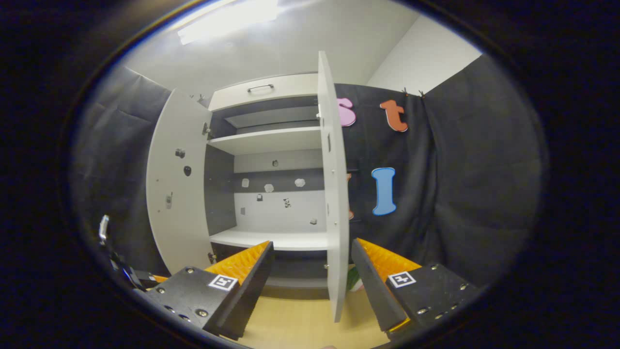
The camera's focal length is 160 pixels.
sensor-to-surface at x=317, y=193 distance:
78.6 centimetres.
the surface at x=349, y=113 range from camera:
88.1 centimetres.
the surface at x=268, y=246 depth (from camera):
13.2 centimetres.
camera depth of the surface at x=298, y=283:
54.3 centimetres.
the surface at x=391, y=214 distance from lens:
88.0 centimetres.
